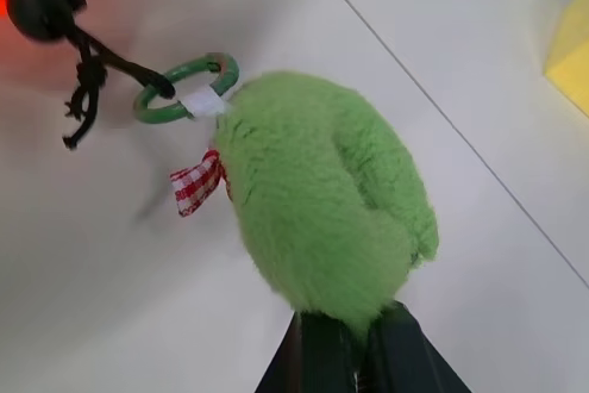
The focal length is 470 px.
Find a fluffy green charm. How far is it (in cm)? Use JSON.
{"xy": [336, 213], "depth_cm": 8.2}
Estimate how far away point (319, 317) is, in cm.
8.0
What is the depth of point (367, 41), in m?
0.266
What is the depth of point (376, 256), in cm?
8.3
